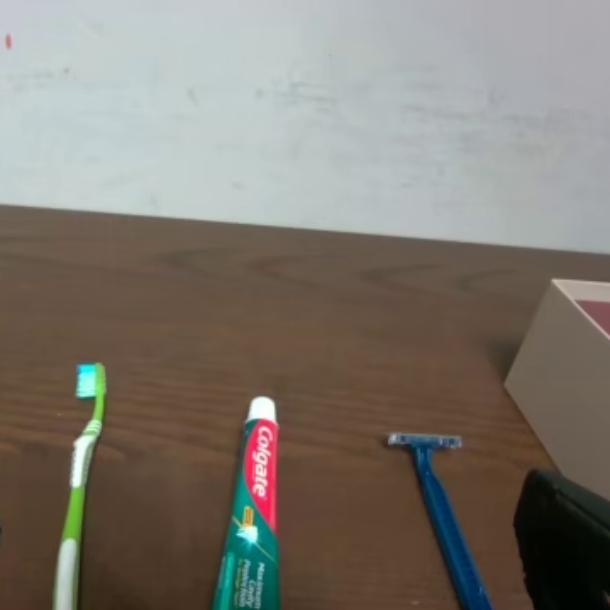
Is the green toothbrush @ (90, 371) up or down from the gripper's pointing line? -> down
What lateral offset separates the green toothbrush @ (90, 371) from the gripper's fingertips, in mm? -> left 104 millimetres
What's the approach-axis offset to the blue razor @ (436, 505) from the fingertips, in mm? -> approx. 151 millimetres
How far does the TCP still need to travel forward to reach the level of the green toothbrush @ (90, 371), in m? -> approx. 0.245 metres
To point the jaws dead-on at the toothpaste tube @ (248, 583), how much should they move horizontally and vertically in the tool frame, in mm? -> right 3 millimetres and down 147 millimetres
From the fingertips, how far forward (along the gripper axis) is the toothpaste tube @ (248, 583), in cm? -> approx. 9.5 centimetres
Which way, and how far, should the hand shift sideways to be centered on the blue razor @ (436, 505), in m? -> right 0.106 metres
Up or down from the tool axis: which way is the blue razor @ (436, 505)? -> down
